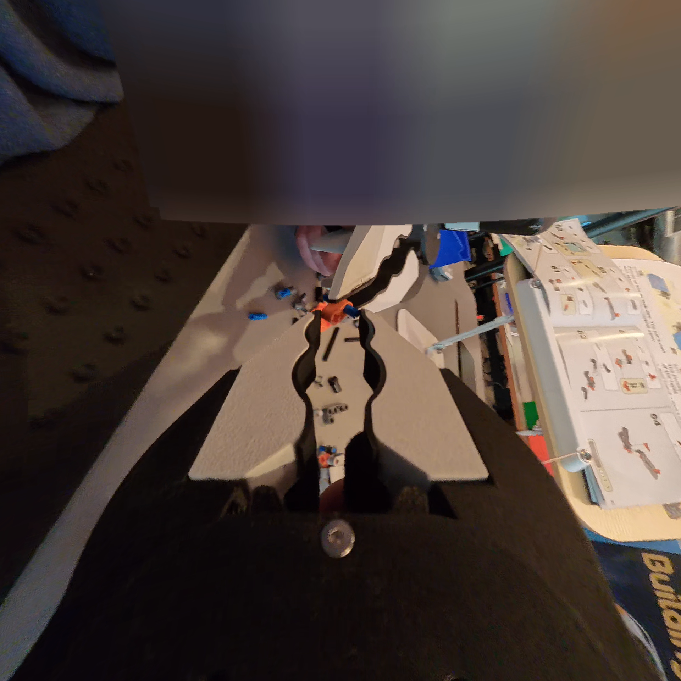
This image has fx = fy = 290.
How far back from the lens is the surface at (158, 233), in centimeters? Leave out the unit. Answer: 16.8
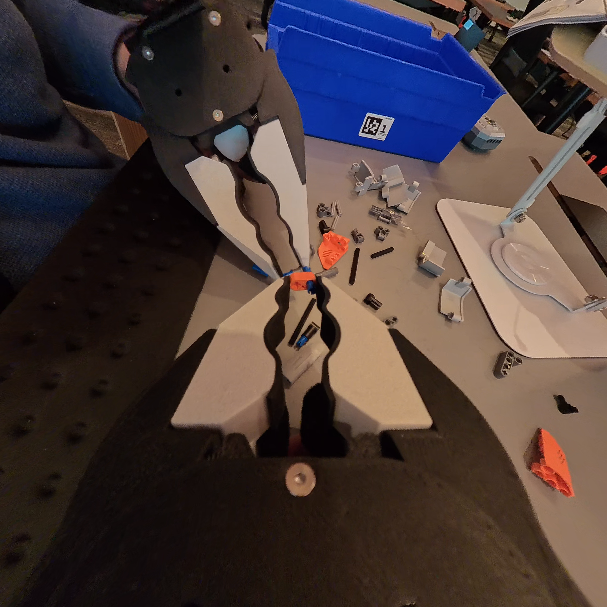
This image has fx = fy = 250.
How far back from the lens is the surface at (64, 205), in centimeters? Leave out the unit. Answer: 18.6
